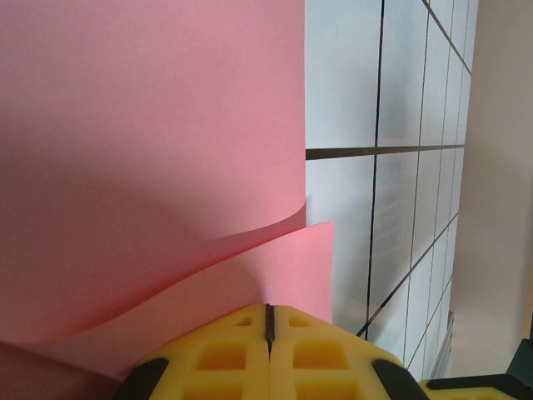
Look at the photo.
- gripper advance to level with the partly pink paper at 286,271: 2 cm.
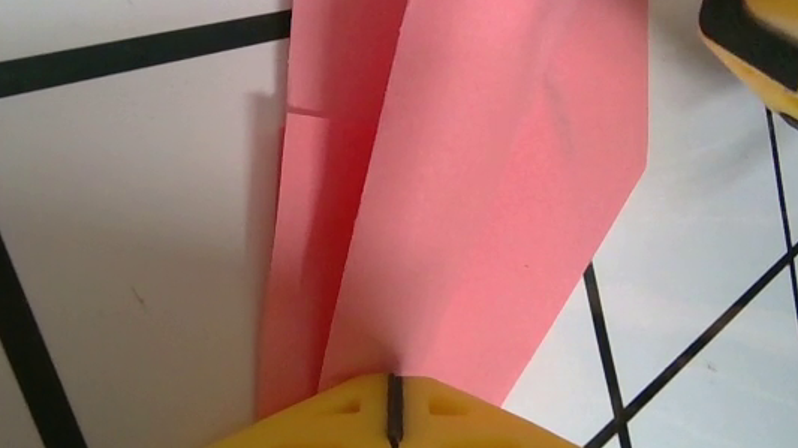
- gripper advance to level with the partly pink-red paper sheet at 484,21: 2 cm.
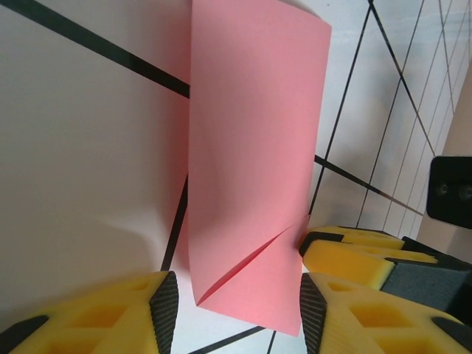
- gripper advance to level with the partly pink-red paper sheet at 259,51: 5 cm.
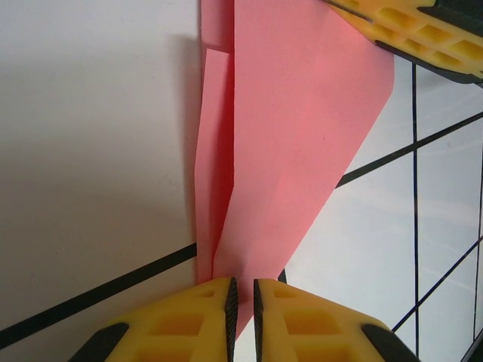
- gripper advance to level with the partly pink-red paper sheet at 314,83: 4 cm.
